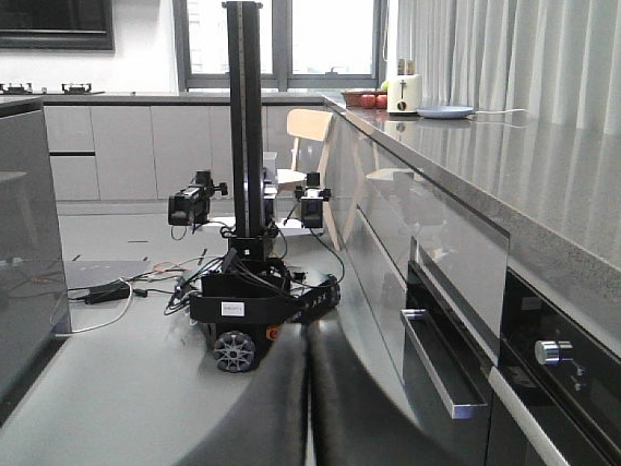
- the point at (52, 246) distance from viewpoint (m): 2.0
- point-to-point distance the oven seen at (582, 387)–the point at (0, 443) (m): 1.6
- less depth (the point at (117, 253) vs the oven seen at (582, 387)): oven seen at (582, 387)
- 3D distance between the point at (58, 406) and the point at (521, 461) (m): 1.4
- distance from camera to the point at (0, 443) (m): 1.6
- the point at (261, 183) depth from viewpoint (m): 2.1
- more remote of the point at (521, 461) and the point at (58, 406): point at (58, 406)
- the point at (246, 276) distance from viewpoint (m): 2.0
